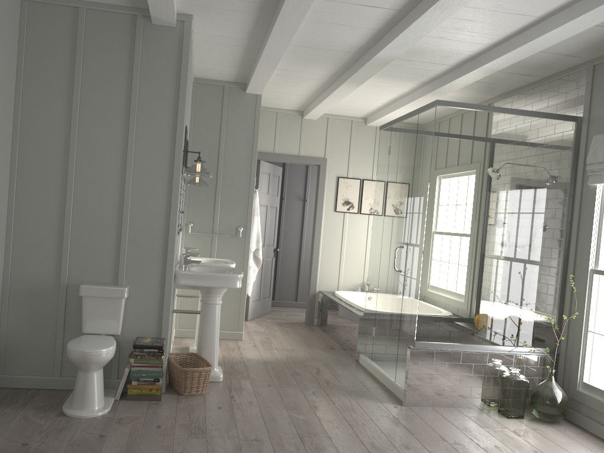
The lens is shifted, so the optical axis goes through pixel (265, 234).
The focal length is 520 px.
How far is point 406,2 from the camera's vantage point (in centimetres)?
328

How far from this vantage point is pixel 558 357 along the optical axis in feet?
13.6

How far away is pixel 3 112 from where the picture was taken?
136 inches

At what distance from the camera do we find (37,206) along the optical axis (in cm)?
370

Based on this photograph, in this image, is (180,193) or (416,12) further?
(180,193)

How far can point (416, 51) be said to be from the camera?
164 inches

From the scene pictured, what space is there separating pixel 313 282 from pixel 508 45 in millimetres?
3830

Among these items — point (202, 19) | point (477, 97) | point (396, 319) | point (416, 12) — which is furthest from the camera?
point (477, 97)

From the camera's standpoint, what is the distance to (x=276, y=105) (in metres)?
6.57

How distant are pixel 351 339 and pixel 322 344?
19.6 inches

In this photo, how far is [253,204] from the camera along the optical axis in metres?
5.68

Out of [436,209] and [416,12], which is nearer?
[416,12]

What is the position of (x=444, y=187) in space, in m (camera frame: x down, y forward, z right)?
(-0.37, 4.02, 1.38)

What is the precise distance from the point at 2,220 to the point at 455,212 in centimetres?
332

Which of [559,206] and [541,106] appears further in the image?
[541,106]

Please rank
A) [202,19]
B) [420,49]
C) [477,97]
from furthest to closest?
[477,97] > [420,49] > [202,19]

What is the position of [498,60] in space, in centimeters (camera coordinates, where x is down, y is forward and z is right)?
(-132, 394, 176)

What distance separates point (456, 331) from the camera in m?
4.08

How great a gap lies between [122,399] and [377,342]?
2339 mm

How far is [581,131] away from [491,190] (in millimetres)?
863

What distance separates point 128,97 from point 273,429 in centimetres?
251

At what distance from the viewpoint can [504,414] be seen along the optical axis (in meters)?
3.97

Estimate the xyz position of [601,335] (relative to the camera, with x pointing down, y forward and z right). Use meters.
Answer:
(0.73, 3.77, 2.43)
